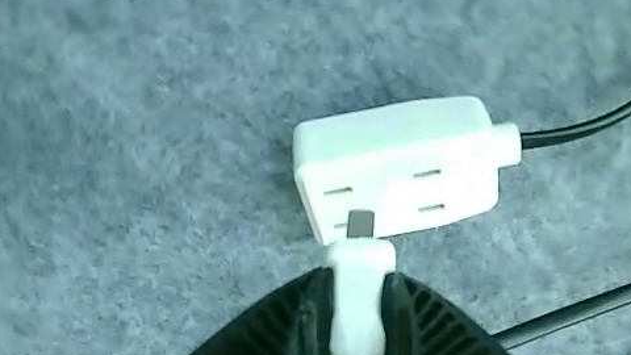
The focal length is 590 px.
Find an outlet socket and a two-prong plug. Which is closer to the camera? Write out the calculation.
Outlet socket: pixel (398, 170), depth ~ 14.2 cm
Two-prong plug: pixel (356, 328), depth ~ 11.9 cm
Compare the depths: 11.9 < 14.2
Answer: two-prong plug
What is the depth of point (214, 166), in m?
0.164
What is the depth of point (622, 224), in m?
0.173
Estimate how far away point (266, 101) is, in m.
0.159
